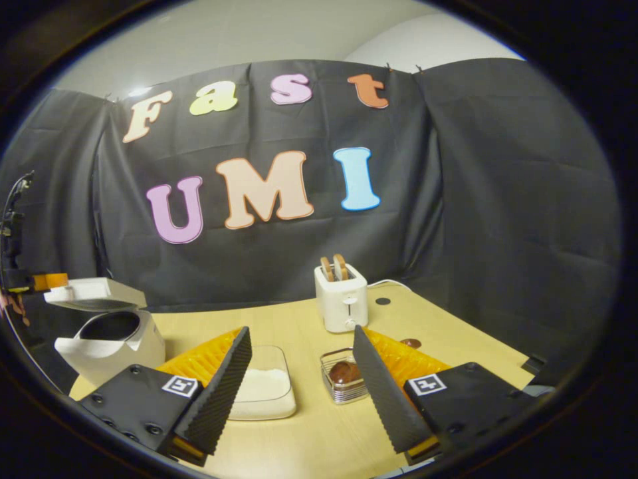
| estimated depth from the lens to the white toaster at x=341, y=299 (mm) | 535 |
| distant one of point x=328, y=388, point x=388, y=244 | point x=388, y=244 |
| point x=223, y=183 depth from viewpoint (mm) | 761 |
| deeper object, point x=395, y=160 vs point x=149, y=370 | point x=395, y=160 |
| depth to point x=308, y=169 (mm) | 840 |
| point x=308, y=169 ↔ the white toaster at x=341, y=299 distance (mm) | 598 |
